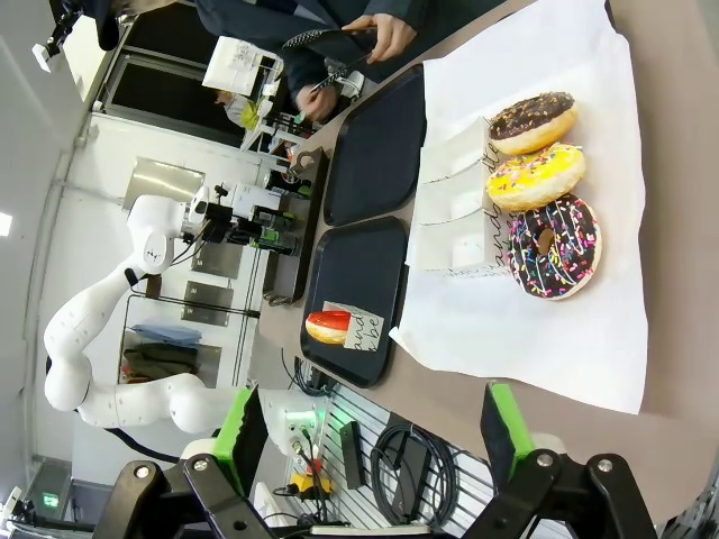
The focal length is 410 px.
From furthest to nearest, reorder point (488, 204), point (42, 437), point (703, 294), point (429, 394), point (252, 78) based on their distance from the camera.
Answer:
point (42, 437)
point (252, 78)
point (429, 394)
point (488, 204)
point (703, 294)

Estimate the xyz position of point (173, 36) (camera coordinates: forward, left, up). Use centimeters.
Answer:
(373.8, 203.2, 277.8)

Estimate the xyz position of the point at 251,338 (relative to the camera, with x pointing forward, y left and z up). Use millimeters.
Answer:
(4387, 1126, -619)

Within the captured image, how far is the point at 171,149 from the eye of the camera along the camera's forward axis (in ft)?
12.696

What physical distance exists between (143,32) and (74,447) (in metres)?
4.577

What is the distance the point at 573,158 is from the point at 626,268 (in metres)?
0.090

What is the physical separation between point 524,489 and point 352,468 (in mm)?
791

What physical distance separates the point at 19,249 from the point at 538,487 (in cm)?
409.4

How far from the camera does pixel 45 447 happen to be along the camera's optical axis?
11.132 ft

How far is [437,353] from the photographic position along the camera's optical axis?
0.437 m

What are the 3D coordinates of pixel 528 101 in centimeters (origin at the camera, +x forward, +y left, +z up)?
(30.7, -15.0, 15.5)

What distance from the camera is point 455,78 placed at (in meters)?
0.457

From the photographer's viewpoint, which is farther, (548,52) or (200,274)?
(200,274)

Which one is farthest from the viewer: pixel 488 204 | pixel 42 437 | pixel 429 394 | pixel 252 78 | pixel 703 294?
pixel 42 437

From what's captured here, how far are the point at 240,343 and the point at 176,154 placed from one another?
84.71 inches

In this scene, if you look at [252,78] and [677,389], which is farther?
[252,78]

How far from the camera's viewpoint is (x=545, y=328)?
0.319 m

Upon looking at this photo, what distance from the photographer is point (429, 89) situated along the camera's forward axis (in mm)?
492

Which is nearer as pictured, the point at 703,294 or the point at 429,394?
the point at 703,294

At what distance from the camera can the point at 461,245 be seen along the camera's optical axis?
0.377 meters

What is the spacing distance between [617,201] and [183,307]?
4337 mm

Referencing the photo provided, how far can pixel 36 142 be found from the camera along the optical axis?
104.43 inches

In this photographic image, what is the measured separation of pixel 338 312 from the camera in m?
0.588
